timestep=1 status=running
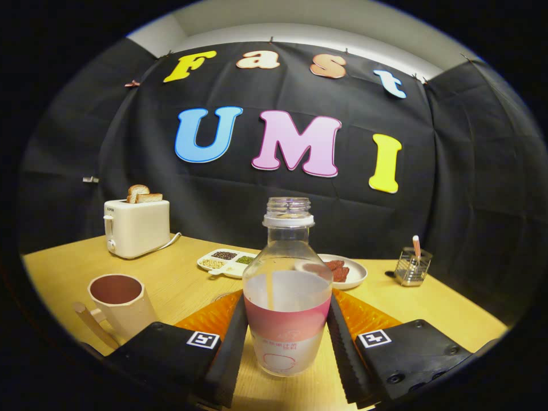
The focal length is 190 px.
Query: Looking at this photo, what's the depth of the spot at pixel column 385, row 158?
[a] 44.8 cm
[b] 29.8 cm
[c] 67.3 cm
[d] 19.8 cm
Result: c
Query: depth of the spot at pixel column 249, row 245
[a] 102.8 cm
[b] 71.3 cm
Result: b
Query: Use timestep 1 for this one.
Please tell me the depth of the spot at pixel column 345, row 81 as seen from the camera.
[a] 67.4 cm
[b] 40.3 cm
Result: a
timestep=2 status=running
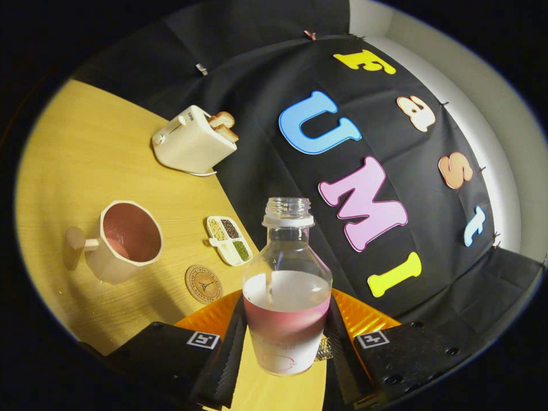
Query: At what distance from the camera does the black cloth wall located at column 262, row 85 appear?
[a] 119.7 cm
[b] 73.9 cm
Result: b
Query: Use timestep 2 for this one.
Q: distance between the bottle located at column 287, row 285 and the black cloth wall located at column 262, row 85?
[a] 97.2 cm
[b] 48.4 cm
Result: a
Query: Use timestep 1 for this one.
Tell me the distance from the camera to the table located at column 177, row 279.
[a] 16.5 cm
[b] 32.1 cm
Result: b
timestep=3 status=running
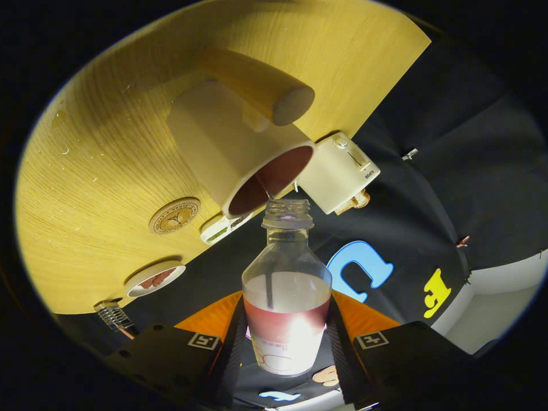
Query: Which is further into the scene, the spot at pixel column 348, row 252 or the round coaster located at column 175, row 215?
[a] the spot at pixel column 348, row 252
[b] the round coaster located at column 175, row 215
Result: a
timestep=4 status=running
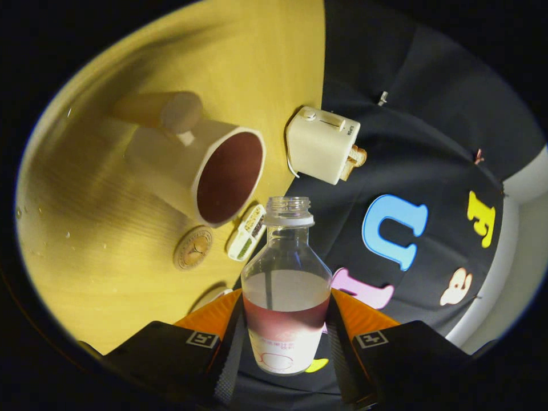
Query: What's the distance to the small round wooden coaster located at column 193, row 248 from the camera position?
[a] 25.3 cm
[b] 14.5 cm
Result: a
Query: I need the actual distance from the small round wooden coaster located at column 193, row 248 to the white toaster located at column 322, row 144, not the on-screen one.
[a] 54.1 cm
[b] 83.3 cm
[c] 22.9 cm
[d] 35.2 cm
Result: d
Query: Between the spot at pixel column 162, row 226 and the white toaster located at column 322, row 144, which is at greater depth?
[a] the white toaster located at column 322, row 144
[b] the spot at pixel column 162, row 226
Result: a
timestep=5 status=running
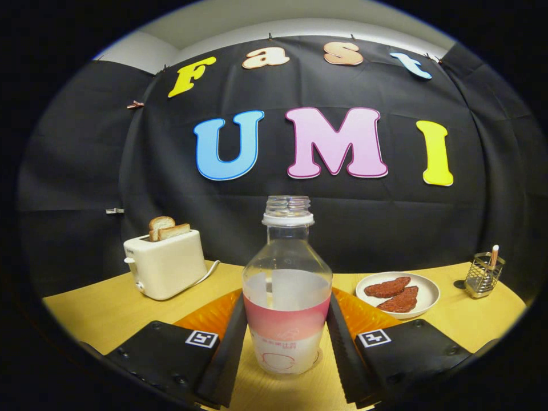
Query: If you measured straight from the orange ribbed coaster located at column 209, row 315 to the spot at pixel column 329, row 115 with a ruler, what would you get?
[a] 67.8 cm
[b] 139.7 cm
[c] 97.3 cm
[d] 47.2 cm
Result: a
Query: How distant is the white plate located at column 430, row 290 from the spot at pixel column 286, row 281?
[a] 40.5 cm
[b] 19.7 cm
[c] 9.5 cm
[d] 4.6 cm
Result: a
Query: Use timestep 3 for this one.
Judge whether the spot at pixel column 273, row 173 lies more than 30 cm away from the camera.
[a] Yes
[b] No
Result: b
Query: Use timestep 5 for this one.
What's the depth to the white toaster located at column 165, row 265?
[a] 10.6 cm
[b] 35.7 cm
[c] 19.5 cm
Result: b
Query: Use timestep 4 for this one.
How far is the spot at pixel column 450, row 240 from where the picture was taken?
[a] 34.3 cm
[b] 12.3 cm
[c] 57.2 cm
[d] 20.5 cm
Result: c
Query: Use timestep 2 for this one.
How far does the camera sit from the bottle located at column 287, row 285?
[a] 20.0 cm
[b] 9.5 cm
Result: b
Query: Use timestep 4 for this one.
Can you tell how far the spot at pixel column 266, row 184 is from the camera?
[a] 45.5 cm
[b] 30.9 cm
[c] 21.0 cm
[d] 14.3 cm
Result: a
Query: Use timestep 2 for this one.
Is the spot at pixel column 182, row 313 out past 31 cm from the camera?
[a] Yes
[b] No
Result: b
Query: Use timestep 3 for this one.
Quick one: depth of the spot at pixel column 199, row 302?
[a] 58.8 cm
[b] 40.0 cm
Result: a
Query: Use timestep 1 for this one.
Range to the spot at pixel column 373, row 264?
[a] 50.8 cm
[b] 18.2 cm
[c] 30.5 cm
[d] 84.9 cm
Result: a
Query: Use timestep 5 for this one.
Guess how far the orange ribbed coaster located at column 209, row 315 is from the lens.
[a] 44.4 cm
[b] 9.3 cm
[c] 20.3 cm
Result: b
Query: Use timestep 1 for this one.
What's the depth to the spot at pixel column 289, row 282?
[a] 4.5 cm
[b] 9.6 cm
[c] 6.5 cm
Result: b
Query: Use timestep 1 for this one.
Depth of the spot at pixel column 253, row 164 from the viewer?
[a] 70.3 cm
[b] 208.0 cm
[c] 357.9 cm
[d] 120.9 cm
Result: a
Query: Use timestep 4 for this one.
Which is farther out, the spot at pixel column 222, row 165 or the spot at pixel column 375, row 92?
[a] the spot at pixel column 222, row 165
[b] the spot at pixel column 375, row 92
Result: b
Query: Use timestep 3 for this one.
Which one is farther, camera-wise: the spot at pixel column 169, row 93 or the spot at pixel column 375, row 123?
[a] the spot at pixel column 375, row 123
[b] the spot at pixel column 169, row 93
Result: a
